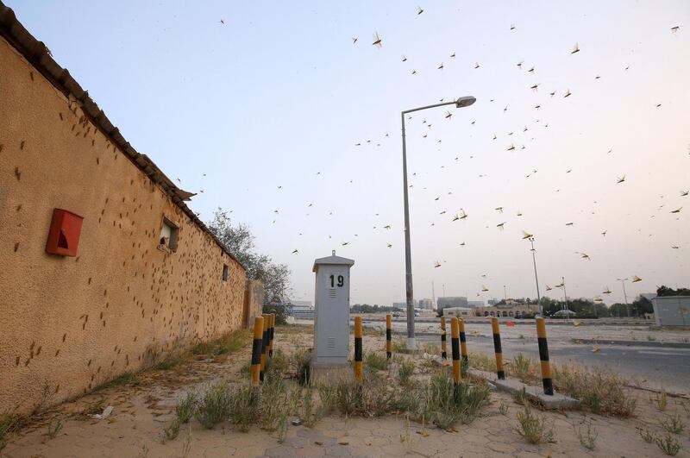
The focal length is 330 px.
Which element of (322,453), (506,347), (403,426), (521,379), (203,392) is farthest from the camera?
(506,347)

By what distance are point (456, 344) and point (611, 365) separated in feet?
22.0

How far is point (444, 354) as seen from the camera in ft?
25.9

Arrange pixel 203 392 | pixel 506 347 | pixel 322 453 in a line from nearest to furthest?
1. pixel 322 453
2. pixel 203 392
3. pixel 506 347

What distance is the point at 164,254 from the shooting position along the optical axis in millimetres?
6676

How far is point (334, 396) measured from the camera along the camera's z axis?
3.99 meters

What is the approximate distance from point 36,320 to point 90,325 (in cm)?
96

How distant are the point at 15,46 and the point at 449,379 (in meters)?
6.02

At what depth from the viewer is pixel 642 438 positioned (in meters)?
3.44

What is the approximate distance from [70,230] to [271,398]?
2.94 meters

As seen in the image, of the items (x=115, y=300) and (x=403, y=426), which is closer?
(x=403, y=426)

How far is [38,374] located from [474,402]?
16.0 feet

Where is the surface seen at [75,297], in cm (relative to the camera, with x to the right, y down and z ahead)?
(-324, 82, 396)

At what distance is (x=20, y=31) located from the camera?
300 centimetres

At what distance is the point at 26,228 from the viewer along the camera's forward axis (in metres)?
3.20

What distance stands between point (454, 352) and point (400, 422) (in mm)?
1130

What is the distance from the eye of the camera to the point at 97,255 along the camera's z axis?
4.39 meters

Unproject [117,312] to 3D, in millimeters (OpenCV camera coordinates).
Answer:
(-3380, 1244, 4902)

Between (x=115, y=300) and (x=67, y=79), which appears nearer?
(x=67, y=79)

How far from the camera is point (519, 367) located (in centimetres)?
655

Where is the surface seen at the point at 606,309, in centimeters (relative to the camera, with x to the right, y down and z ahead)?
(5708, 1749, 7188)

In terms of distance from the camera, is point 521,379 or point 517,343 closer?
point 521,379

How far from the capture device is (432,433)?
3461 mm
